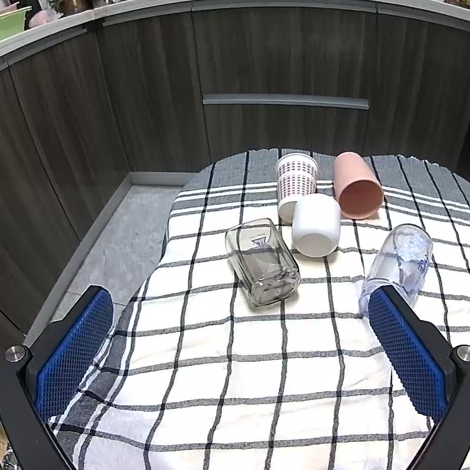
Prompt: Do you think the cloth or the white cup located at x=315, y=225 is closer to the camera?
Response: It looks like the cloth is nearer.

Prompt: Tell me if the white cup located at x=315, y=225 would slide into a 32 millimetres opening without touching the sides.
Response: no

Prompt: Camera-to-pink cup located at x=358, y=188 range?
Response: 477 millimetres.

